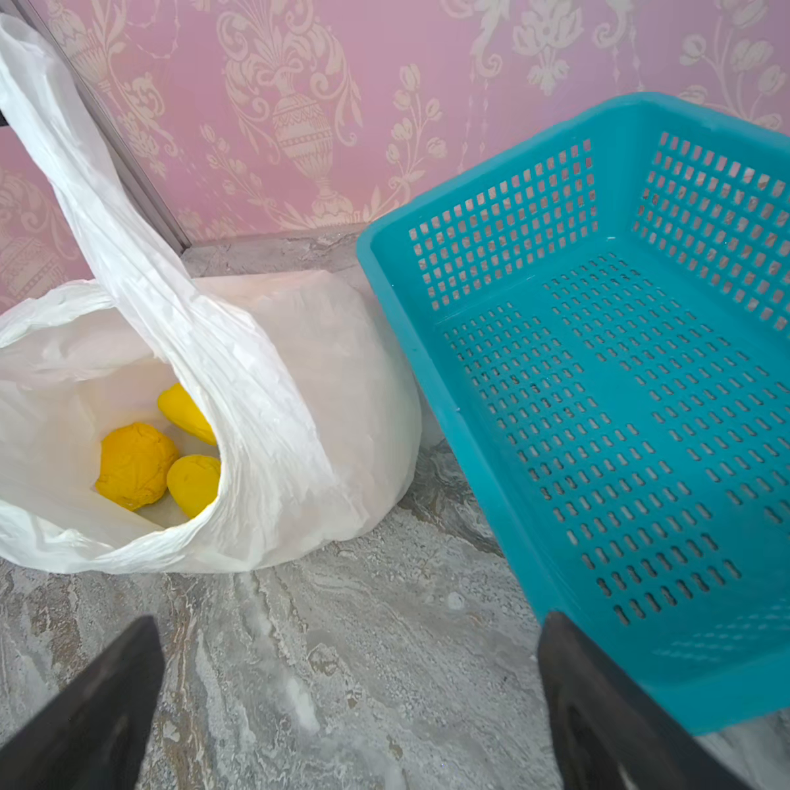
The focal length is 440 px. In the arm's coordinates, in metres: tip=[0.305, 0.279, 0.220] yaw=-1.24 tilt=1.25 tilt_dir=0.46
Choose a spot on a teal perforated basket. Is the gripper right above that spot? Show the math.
Teal perforated basket: pixel (678, 305)
Where the gripper would land: (484, 759)
Gap right in the picture: about 0.209 m
Gap up in the picture: about 0.263 m
Picture right, in the arm's axes = (cos(yaw), sin(yaw)) = (cos(-1.24), sin(-1.24)) = (0.325, -0.946)
Picture up, in the arm's axes = (-sin(yaw), cos(yaw)) = (0.946, 0.325)
Move = gap right * picture right + gap up * picture up = 0.209 * (0.325, -0.946) + 0.263 * (0.946, 0.325) = (0.317, -0.112) m
Goal = tip + move = (0.305, 0.279) + (0.317, -0.112) = (0.622, 0.167) m
Distance to move = sqrt(0.317^2 + (-0.112)^2) = 0.336 m
Lined up (within 0.02 m)? 0.336 >= 0.02, so no
